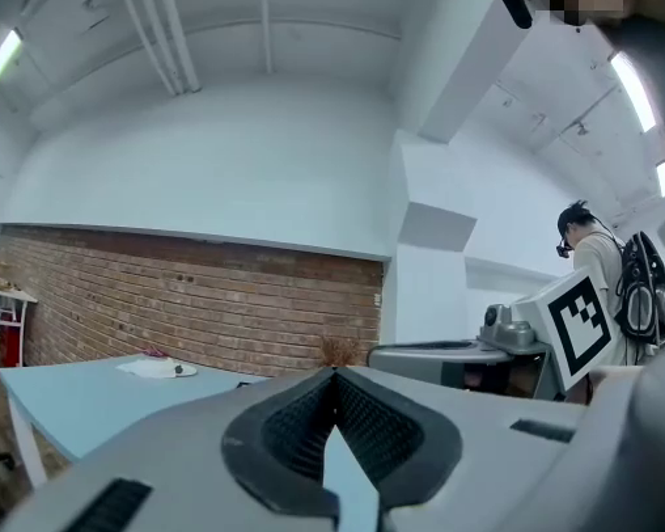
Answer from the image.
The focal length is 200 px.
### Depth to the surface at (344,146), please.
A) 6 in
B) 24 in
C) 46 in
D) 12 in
C)

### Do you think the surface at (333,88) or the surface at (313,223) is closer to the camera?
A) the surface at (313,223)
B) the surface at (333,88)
A)

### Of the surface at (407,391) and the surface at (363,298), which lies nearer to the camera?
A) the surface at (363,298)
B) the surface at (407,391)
B)

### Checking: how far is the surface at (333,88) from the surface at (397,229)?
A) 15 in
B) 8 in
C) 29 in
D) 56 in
D)

